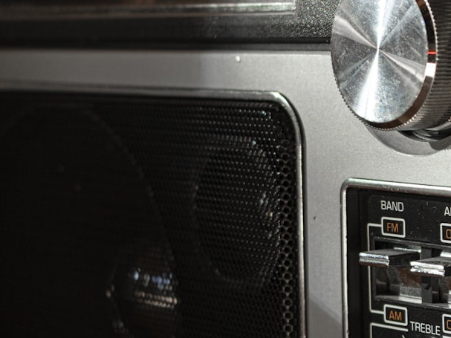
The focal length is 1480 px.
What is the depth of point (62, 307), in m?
0.45
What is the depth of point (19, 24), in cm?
45.5
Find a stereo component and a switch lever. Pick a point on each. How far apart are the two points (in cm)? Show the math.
Stereo component: pixel (411, 47), depth ≈ 33.2 cm
Switch lever: pixel (388, 258), depth ≈ 35.0 cm
Gap in the image plane ≈ 4.8 cm
Depth gap = 35.0 - 33.2 = 1.8 cm
Total distance = √(gap in the image plane² + depth gap²) = √(4.8² + 1.8²) = 5.1 cm
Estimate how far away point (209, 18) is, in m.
0.39
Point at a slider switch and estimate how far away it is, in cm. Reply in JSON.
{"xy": [443, 276], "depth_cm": 34.0}
